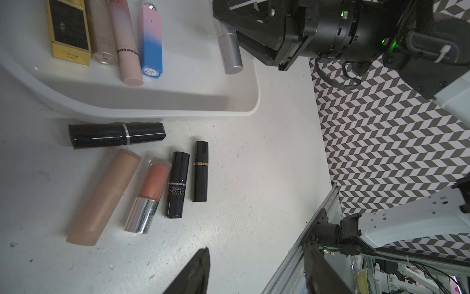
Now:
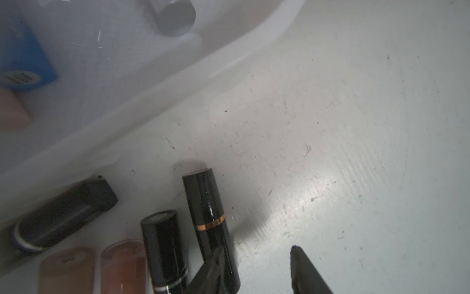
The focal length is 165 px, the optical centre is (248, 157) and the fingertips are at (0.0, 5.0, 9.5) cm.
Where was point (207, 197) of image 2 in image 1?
[205, 152]
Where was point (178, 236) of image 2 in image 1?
[187, 164]
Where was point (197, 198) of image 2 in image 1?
[201, 151]
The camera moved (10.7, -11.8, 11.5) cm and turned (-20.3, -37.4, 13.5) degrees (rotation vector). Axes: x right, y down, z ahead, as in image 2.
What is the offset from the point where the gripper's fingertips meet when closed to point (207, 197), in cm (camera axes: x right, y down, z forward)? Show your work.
In image 1: (205, 152)
Lens distortion: small
Without the rotation = (205, 152) rotated by (20.3, 37.4, -13.5) degrees = (310, 84)
Shift in y = 84 - 197 = -113 px
Pixels from centre = 84 - 157 = -73 px
Depth = (focal length * move down - pixels from centre * move ahead) / shift = (165 * (-11.8) - (-73) * 11.5) / (-113) = (-1947 - (-839.5)) / (-113) = -1107.5 / (-113) = 9.8 cm
Right of the camera ≈ -2.5 cm
Down from the camera ≈ 2.2 cm
Offset = (right, down, depth) - fingertips = (-2.5, 2.2, 9.8) - (0.0, 5.0, 9.5) = (-2.5, -2.8, 0.3) cm
Between the fingers? no
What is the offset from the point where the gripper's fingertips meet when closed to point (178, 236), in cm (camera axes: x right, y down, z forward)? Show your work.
In image 1: (187, 164)
Lens distortion: small
Without the rotation = (187, 164) rotated by (20.3, 37.4, -13.5) degrees = (295, 104)
Shift in y = 104 - 236 = -132 px
Pixels from centre = 104 - 157 = -53 px
Depth = (focal length * move down - pixels from centre * move ahead) / shift = (165 * (-11.8) - (-53) * 11.5) / (-132) = (-1947 - (-609.5)) / (-132) = -1337.5 / (-132) = 10.1 cm
Right of the camera ≈ -4.4 cm
Down from the camera ≈ 4.6 cm
Offset = (right, down, depth) - fingertips = (-4.4, 4.6, 10.1) - (0.0, 5.0, 9.5) = (-4.4, -0.4, 0.6) cm
Between the fingers? maybe
